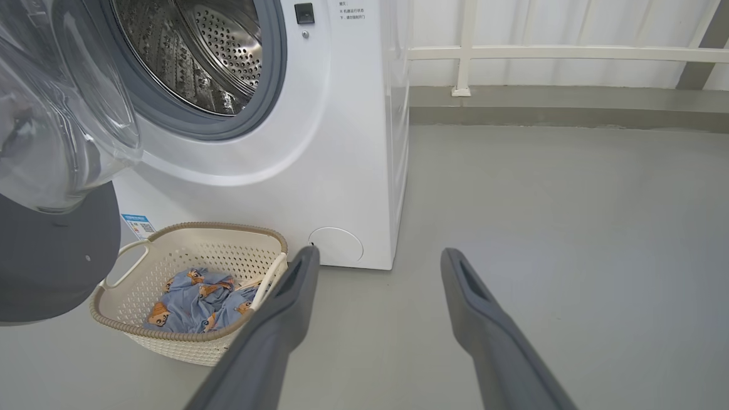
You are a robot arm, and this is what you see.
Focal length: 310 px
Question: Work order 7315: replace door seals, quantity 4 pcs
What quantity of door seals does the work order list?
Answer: 4 pcs

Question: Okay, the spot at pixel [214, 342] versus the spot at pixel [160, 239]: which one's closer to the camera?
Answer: The spot at pixel [214, 342].

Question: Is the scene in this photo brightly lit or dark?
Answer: The scene is brightly and evenly lit.

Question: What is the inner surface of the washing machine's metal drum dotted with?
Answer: small round holes

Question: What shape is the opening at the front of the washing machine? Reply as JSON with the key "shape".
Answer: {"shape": "round"}

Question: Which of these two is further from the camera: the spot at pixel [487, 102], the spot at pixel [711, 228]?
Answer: The spot at pixel [487, 102].

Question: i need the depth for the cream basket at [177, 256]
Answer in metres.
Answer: 0.601 m.

